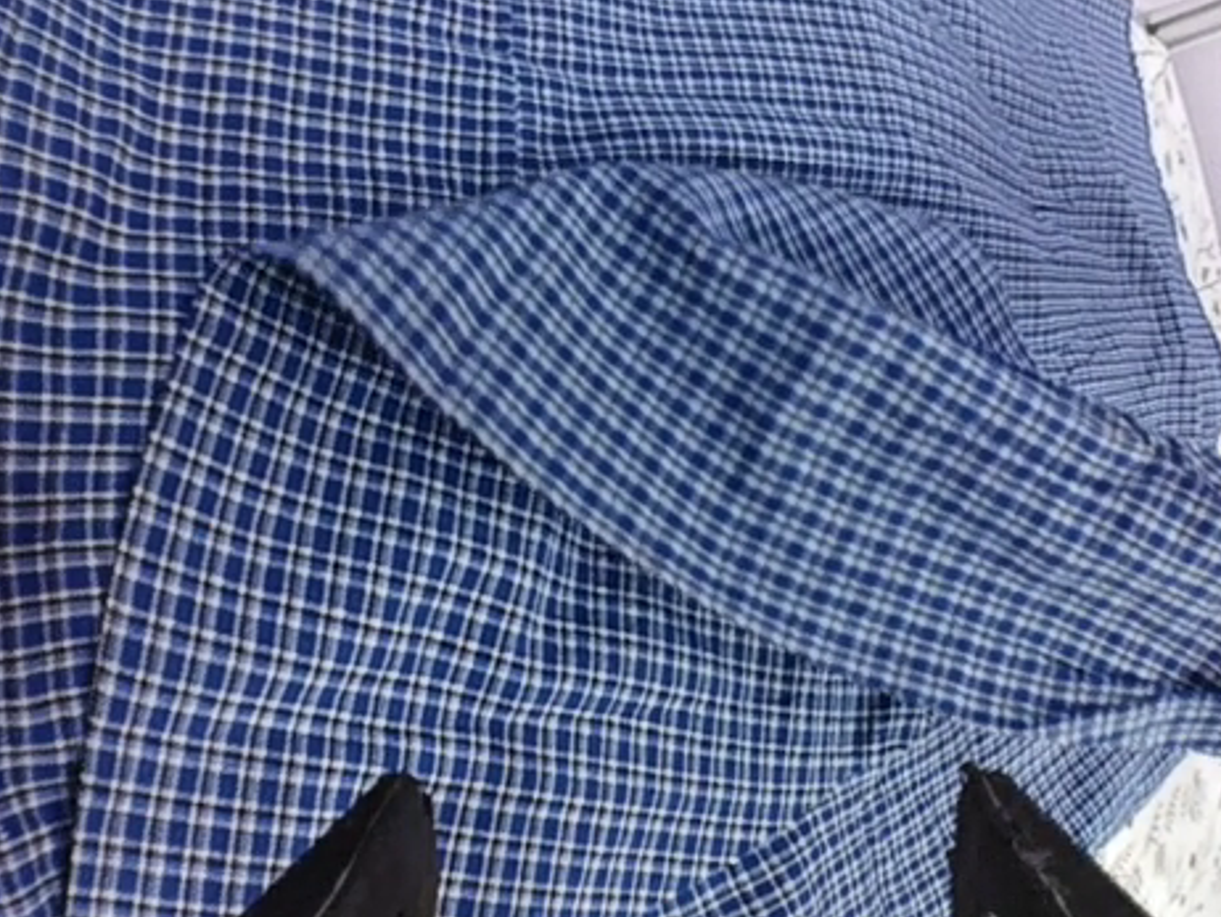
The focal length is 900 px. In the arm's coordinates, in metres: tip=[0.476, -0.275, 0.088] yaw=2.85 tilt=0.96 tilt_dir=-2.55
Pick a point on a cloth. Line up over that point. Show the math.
Cloth: pixel (527, 297)
Going straight down, the gripper lands at: (410, 726)
Offset right in the image ≈ 0.013 m
Offset up in the image ≈ 0.079 m
Image right, in the arm's axes = (cos(yaw), sin(yaw)) = (cos(2.85), sin(2.85)) = (-0.958, 0.287)
Image up, in the arm's axes = (-sin(yaw), cos(yaw)) = (-0.287, -0.958)
Move = offset right × image right + offset up × image up = 0.013 × (-0.958, 0.287) + 0.079 × (-0.287, -0.958) = (-0.035, -0.072) m
New position = tip + move = (0.476, -0.275) + (-0.035, -0.072) = (0.441, -0.347) m
Distance to move = √((-0.035)² + (-0.072)²) = 0.080 m
Lined up to begin with (within 0.02 m)? 0.080 ≥ 0.02, so no
